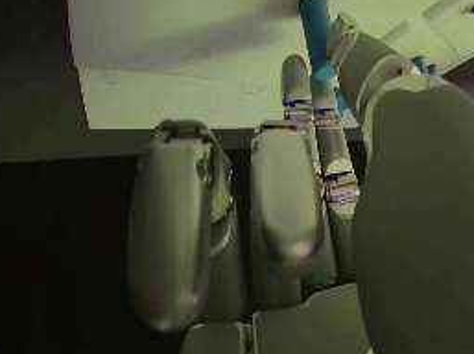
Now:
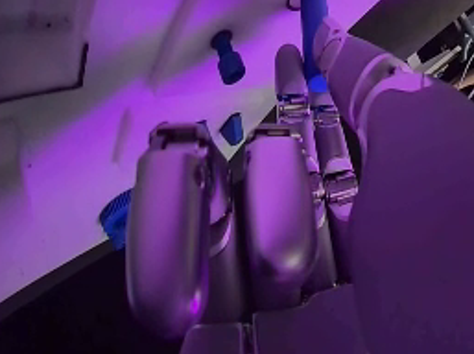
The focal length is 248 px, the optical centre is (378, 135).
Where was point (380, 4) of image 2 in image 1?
out of view
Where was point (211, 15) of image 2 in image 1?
out of view
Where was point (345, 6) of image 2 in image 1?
out of view
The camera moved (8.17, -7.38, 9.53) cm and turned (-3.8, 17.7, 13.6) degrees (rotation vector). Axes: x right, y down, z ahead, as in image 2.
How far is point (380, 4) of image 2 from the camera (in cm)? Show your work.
Same point in image 1: out of view, so can't triangulate
Estimated depth ≈ 23.6 cm
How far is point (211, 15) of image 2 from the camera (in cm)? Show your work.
Same point in image 1: out of view, so can't triangulate
Estimated depth ≈ 9.3 cm
